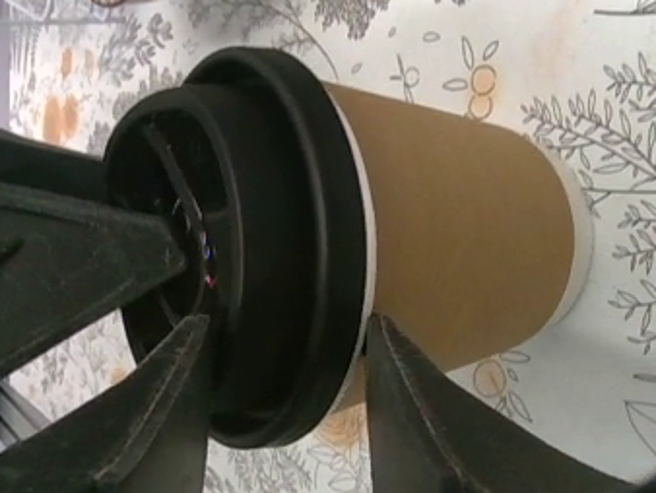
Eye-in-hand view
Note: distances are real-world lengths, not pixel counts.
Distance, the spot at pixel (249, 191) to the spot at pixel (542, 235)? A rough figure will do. 3 inches
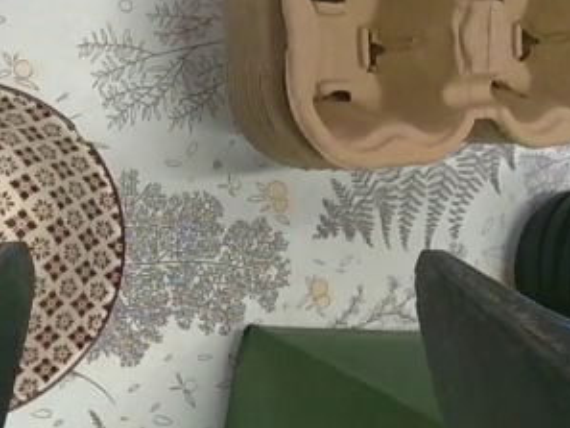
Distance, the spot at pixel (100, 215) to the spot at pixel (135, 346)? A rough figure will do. 4 inches
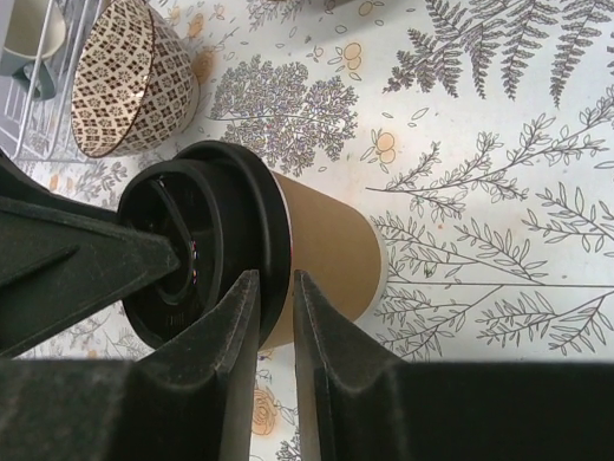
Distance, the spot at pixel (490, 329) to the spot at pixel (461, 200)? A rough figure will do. 2 inches
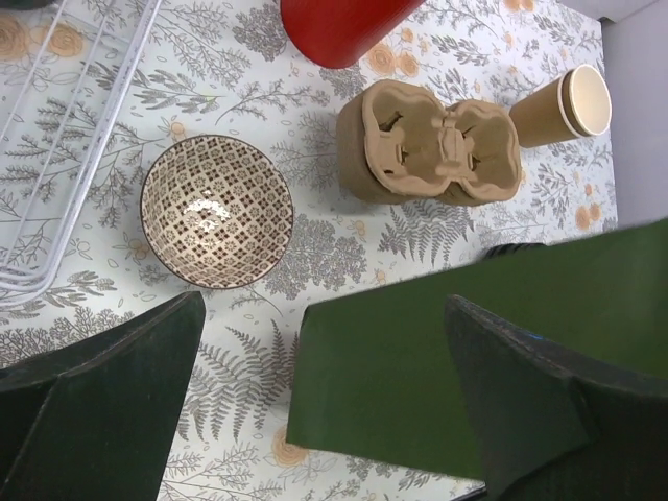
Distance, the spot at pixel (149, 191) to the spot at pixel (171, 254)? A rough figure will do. 2 inches
